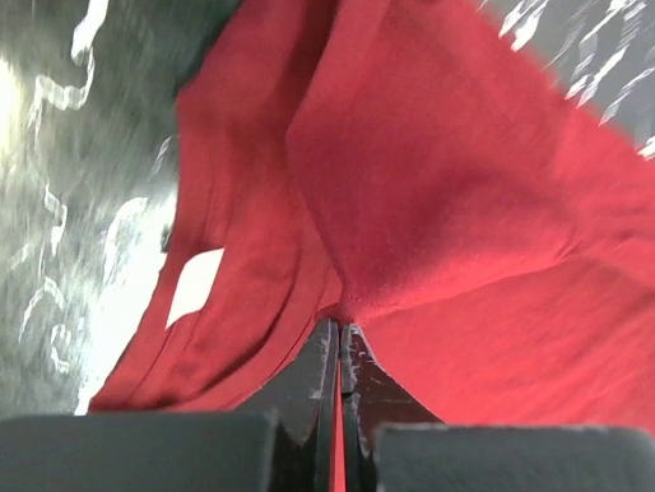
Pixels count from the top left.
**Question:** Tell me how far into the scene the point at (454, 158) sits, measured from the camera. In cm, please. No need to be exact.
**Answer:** 26 cm

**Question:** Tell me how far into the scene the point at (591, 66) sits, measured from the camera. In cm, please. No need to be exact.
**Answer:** 31 cm

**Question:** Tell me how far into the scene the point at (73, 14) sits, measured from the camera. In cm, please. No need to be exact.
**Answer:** 20 cm

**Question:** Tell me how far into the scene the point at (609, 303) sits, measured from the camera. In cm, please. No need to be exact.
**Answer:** 39 cm

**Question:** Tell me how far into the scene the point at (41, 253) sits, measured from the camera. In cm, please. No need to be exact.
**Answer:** 22 cm

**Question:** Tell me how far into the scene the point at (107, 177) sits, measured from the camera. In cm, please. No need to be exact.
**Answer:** 22 cm

